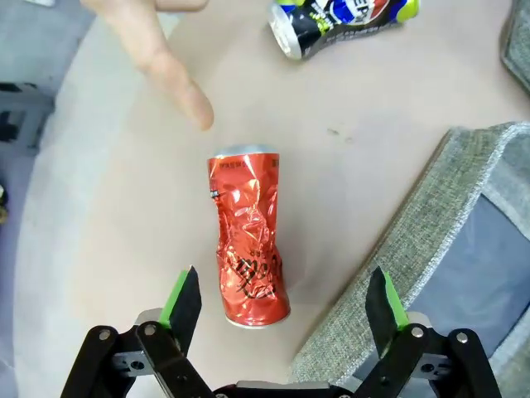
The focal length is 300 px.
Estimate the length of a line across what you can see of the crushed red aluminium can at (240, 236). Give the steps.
Actual size: about 3.9 cm
Endpoints: (219, 238), (275, 234)
Size in pixels = sqrt((275 - 219)^2 + (238 - 234)^2) = 56 px
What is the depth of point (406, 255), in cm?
18.1
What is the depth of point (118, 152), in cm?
25.4
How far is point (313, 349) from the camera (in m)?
0.227
